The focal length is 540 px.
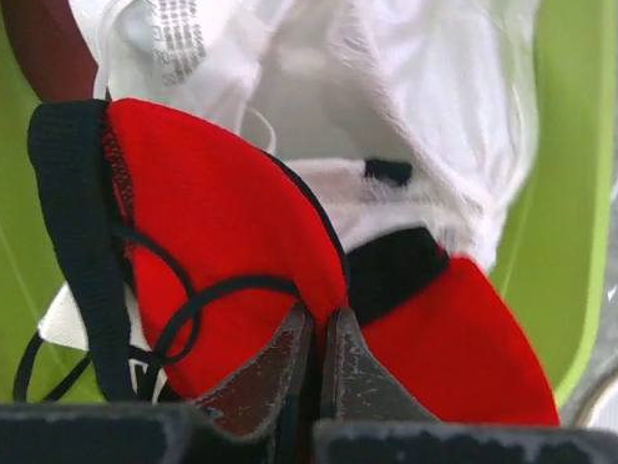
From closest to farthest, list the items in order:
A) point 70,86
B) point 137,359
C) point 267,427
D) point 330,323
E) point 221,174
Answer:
point 267,427, point 330,323, point 221,174, point 137,359, point 70,86

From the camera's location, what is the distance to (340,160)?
21.4 centimetres

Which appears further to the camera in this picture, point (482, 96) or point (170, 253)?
point (482, 96)

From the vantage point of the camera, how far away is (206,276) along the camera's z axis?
0.519ft

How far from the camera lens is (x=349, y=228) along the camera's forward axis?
204 mm

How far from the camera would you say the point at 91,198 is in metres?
0.159

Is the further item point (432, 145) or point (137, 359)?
point (432, 145)

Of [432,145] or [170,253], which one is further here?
[432,145]

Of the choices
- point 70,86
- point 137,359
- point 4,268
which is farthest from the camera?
point 70,86

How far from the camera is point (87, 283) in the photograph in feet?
0.548

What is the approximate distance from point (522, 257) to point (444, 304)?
4.58 inches

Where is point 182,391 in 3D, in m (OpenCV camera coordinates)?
(-0.039, 0.050, 0.170)

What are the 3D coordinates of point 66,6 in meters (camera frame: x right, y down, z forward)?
(-0.099, -0.093, 0.232)

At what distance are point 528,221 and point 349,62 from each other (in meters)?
0.138

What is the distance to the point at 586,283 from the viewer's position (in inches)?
9.93

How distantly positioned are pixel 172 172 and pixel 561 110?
0.198 m

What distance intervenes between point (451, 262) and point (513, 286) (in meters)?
0.107

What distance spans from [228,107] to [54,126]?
65mm

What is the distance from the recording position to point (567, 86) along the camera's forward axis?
0.832ft

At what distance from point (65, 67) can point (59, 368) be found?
0.433 feet

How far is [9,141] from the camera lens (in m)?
0.245

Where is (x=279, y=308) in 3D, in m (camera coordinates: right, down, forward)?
(-0.008, 0.022, 0.153)

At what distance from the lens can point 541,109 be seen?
269mm
